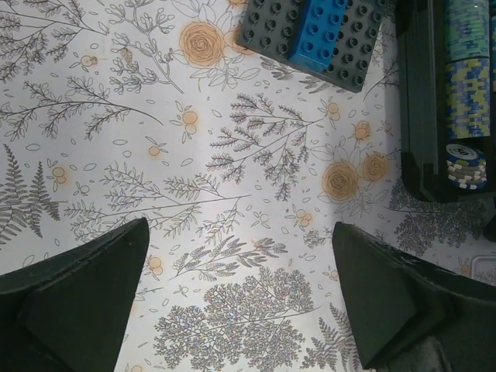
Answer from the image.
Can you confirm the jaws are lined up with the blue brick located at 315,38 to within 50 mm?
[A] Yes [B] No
B
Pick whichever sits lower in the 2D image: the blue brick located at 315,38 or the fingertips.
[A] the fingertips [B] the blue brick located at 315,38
A
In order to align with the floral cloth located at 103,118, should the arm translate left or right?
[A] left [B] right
A
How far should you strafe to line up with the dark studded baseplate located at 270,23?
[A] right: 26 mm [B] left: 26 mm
A
